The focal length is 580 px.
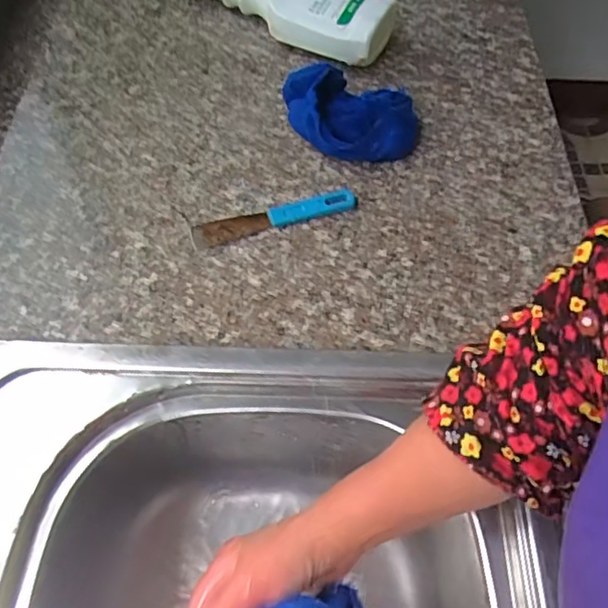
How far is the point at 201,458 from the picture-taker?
0.475 metres

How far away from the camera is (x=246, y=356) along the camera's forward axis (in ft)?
1.311

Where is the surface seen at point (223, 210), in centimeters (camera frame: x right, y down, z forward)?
(-6.5, -7.5, 46.6)

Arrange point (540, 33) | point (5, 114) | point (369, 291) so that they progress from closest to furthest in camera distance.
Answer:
point (369, 291) → point (5, 114) → point (540, 33)

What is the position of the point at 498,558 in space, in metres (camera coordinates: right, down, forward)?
(0.120, 0.156, 0.353)

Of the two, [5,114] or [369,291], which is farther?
[5,114]

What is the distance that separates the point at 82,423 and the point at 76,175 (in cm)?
21.3

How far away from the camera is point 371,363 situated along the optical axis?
1.317ft

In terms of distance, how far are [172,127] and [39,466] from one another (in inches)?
11.69

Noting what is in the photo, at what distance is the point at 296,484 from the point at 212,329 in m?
0.167

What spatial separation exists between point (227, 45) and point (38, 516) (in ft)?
1.408

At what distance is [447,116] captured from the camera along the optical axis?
52.5 cm

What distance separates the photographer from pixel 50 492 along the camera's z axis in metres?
0.359

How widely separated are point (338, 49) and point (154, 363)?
0.325 meters

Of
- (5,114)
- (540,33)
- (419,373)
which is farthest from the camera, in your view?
(540,33)

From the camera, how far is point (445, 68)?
54.9 centimetres

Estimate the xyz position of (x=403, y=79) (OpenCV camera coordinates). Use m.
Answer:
(0.092, -0.208, 0.536)

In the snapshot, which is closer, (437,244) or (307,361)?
(307,361)

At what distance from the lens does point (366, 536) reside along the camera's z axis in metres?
0.337

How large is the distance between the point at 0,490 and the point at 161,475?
0.476ft

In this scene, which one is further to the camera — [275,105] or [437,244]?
[275,105]

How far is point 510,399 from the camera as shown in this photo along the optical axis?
0.292m

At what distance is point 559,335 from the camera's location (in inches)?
10.89
